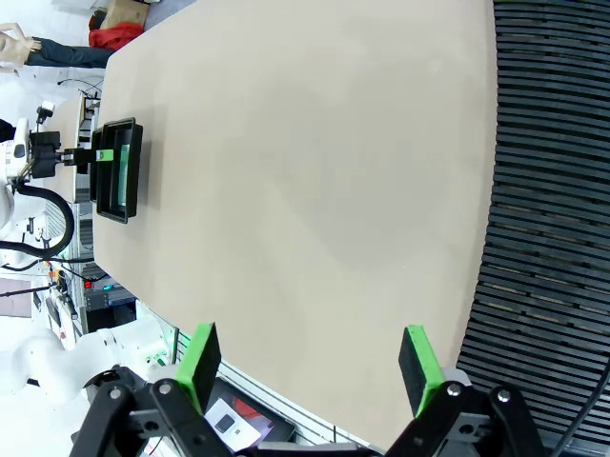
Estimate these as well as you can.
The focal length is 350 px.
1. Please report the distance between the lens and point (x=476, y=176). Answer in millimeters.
about 263 millimetres
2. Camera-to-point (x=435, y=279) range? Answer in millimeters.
about 294 millimetres
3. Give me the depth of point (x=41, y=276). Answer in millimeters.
about 1959 millimetres
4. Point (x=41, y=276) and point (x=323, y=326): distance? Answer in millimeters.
about 2524 millimetres
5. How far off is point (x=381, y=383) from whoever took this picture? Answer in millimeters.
about 334 millimetres
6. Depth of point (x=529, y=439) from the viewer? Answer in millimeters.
about 66 millimetres
